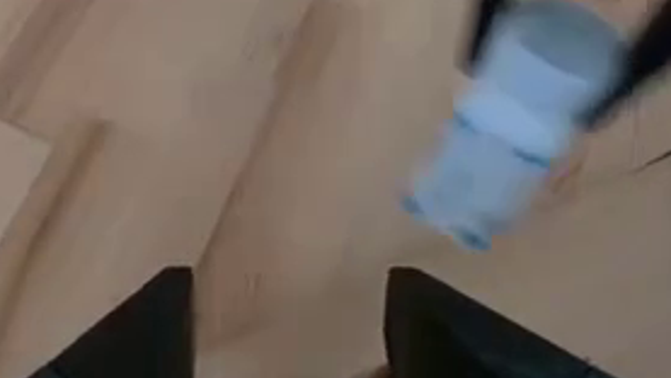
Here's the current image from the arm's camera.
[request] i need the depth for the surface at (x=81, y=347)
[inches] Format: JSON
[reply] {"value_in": 3.0}
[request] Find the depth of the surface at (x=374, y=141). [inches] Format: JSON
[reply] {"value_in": 17.6}
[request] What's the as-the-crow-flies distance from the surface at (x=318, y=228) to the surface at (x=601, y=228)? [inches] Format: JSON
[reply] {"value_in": 5.6}
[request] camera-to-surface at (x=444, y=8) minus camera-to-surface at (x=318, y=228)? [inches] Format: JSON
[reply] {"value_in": 3.1}
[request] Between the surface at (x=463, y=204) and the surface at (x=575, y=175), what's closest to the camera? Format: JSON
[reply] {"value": "surface at (x=463, y=204)"}
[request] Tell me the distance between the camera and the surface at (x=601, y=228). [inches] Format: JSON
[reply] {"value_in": 16.5}
